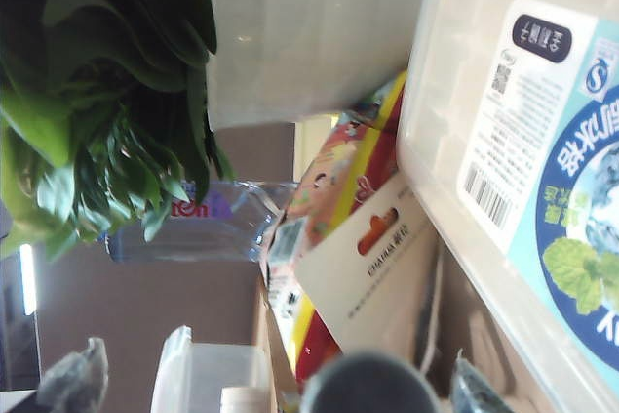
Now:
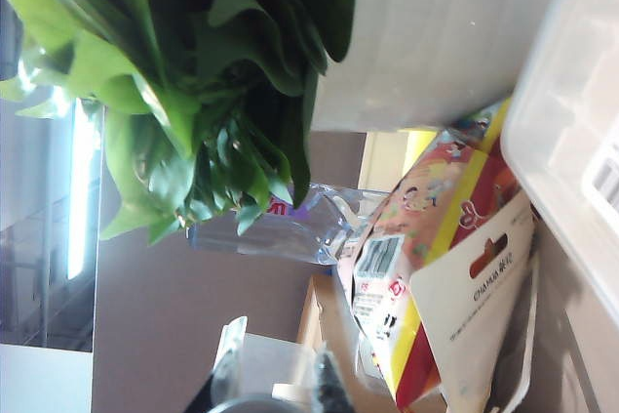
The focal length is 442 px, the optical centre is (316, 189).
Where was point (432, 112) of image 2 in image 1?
[330, 97]
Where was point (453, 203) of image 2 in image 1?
[349, 180]
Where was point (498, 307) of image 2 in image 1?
[404, 275]
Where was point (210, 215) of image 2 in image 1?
[110, 224]
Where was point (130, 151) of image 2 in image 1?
[12, 167]
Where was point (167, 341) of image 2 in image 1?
[117, 362]
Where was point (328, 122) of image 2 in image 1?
[228, 117]
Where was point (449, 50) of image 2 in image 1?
[333, 35]
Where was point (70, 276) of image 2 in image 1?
[28, 313]
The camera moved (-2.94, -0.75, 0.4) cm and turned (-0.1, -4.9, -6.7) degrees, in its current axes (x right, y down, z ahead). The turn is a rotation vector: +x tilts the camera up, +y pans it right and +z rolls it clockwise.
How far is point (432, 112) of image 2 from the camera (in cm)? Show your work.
Same point in image 1: (330, 97)
Lens distortion: small
Corrected for the turn = (330, 97) rotated by (0.1, 4.9, 6.7) degrees = (379, 100)
Disparity in x = 379 - 432 = -53 px
Pixels from centre = 379 - 316 = 63 px
Depth = (focal length * move right - pixels from centre * move ahead) / disparity = (442 * (-2.94) - 63 * 0.4) / (-53) = (-1299.48 - 25.2) / (-53) = -1324.68 / (-53) = 25.0 cm
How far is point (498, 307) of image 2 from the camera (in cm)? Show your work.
Same point in image 1: (404, 275)
Lens distortion: small
Corrected for the turn = (404, 275) rotated by (0.1, 4.9, 6.7) degrees = (433, 288)
Disparity in x = 433 - 498 = -65 px
Pixels from centre = 433 - 316 = 117 px
Depth = (focal length * move right - pixels from centre * move ahead) / disparity = (442 * (-2.94) - 117 * 0.4) / (-65) = (-1299.48 - 46.8) / (-65) = -1346.28 / (-65) = 20.7 cm
